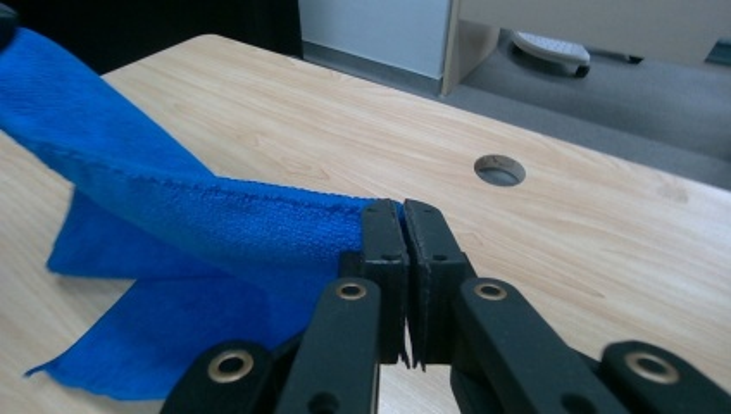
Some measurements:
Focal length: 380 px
excess range of point (368,69) relative to point (162,83): 123 cm.
point (550,225) to point (614,164) dist: 12 cm.
farther-by point (568,128) vs point (550,225): 111 cm.
depth of point (368,282): 7 cm.
